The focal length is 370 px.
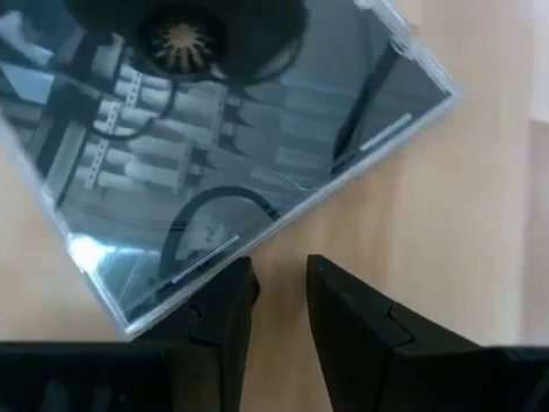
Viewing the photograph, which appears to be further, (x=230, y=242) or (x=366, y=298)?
(x=230, y=242)

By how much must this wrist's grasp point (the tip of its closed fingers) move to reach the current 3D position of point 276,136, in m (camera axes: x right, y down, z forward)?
(-0.001, -0.041, 0.000)

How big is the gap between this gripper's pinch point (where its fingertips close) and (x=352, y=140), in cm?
4.5

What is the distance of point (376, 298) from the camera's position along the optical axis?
7.8cm

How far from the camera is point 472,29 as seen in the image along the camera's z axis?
0.419 feet

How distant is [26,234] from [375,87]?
0.364 feet

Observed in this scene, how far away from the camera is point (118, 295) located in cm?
9.7

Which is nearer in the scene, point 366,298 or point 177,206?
point 366,298

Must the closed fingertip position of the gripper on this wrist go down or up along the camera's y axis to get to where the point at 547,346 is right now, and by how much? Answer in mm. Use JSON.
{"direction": "down", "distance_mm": 20}

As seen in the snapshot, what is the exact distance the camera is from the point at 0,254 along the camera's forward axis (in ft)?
0.318

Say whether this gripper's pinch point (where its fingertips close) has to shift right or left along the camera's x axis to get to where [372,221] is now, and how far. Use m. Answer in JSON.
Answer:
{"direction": "right", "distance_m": 0.026}

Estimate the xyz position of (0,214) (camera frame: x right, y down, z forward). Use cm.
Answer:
(-7.8, 0.2, 9.9)

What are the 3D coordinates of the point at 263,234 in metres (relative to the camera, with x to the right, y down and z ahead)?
(-0.003, 0.008, 0.104)

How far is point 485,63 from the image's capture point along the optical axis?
126 millimetres

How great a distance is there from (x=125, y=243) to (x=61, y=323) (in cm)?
2.8

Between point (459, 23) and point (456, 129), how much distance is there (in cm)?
3.8

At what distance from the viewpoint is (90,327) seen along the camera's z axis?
9.6 cm

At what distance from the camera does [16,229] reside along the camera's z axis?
3.87 inches

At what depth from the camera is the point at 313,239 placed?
0.349 ft

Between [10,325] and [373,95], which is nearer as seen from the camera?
[10,325]

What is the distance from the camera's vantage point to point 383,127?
114 millimetres

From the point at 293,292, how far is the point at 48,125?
86 millimetres

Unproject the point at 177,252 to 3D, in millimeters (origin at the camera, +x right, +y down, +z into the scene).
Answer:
(-27, 13, 101)

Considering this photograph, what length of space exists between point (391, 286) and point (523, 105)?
2.90 inches

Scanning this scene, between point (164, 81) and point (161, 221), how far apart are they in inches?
1.67
